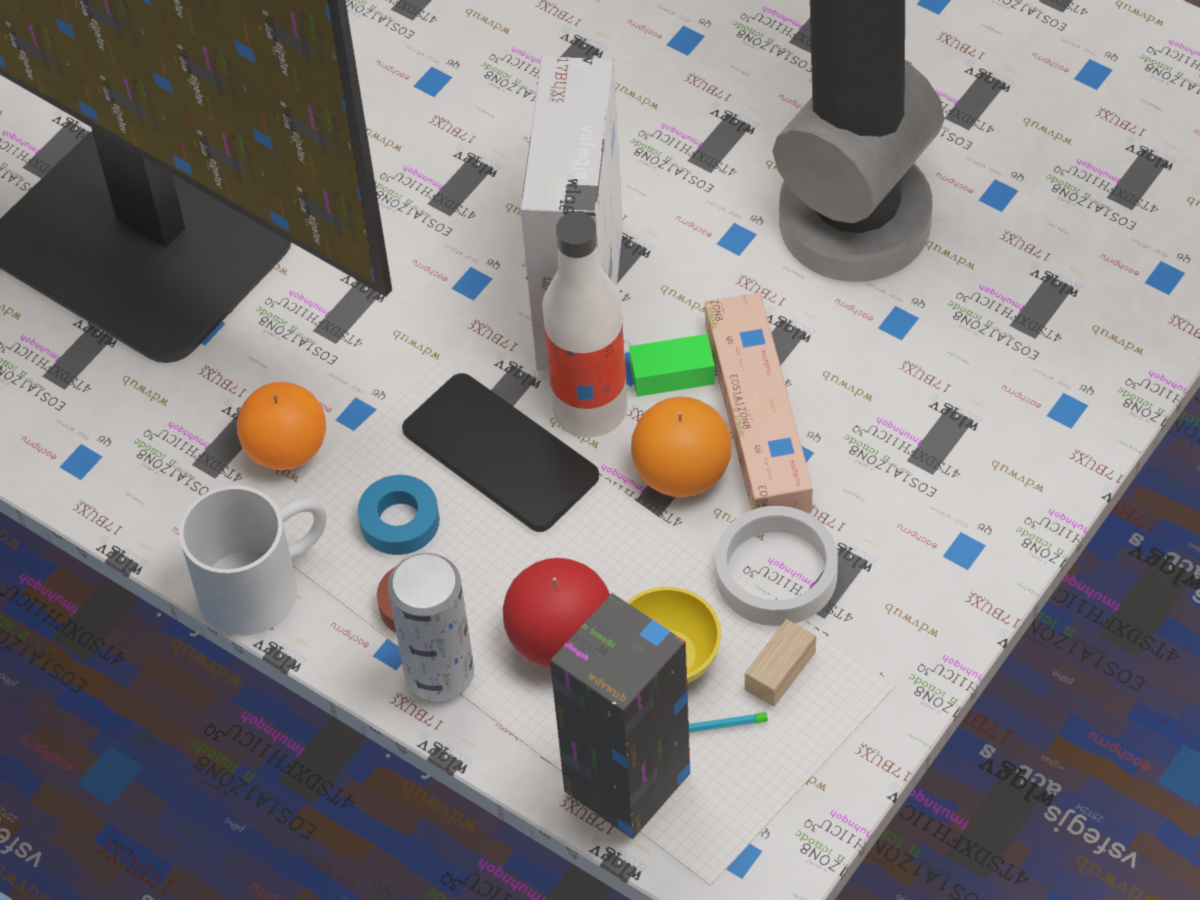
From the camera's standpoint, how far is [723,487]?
2437 millimetres

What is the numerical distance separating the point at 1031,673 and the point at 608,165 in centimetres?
108.2

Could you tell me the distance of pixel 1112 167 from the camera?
2.598m

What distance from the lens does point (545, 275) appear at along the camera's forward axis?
7.870ft

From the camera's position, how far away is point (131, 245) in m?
2.583

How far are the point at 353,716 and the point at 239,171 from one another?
0.423m

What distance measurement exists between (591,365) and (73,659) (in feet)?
3.762

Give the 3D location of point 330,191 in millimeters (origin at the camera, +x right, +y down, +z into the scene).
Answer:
(-199, -191, 2300)

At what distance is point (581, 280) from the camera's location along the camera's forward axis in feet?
7.615

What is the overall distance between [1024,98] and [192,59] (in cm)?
75.1

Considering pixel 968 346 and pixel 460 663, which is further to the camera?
pixel 968 346

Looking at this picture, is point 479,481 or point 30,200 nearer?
point 479,481

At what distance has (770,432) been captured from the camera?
2421 mm

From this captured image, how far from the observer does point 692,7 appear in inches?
106.94

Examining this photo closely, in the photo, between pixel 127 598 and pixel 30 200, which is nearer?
pixel 30 200

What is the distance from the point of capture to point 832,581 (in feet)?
7.736

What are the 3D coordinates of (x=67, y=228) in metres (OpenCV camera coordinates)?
(-0.444, -0.185, 2.595)
